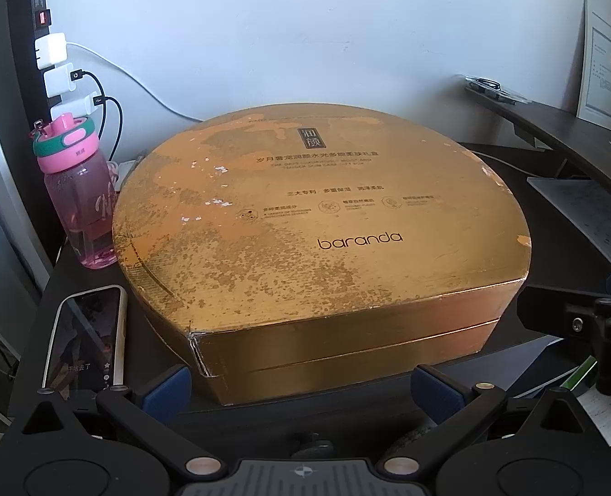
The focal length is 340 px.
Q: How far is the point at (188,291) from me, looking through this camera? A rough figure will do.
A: About 19 centimeters.
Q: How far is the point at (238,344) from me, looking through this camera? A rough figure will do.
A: About 18 centimeters.
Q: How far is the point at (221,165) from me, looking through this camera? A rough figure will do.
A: About 29 centimeters.
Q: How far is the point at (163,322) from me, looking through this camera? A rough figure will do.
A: About 18 centimeters.
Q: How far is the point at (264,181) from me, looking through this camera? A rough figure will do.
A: About 27 centimeters.
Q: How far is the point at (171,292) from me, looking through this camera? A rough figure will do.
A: About 19 centimeters.
